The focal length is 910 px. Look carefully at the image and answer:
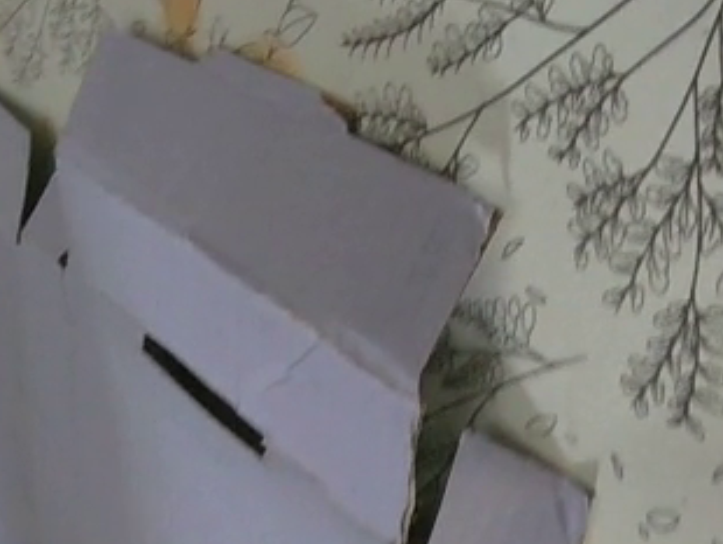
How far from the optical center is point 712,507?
0.12m

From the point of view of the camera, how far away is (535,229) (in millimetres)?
134

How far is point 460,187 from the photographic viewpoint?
0.14 meters

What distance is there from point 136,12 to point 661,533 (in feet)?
0.54

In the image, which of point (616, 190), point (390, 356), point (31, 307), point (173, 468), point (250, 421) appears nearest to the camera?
point (616, 190)

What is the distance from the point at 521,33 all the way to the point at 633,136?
0.02 m

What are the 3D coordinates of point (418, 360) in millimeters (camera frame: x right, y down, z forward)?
(9, 14, 140)

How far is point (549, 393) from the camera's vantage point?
0.446ft

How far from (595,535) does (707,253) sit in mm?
47

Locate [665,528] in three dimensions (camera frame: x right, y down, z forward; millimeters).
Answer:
(42, 35, 122)

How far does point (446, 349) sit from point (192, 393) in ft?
0.23

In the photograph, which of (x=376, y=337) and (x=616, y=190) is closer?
(x=616, y=190)

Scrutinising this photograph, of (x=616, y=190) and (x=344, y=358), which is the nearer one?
(x=616, y=190)

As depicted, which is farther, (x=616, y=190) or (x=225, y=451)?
(x=225, y=451)

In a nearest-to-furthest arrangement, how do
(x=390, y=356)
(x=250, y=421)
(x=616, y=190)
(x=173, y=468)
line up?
(x=616, y=190)
(x=390, y=356)
(x=250, y=421)
(x=173, y=468)

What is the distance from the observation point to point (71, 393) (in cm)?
25.9

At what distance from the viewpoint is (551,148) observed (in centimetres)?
13.0

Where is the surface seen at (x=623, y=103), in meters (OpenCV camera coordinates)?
(0.034, -0.021, 0.119)

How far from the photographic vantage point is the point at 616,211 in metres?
0.12

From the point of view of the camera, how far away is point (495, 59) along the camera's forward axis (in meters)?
0.14

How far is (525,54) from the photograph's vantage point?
131mm

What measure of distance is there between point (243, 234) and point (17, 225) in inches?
4.74
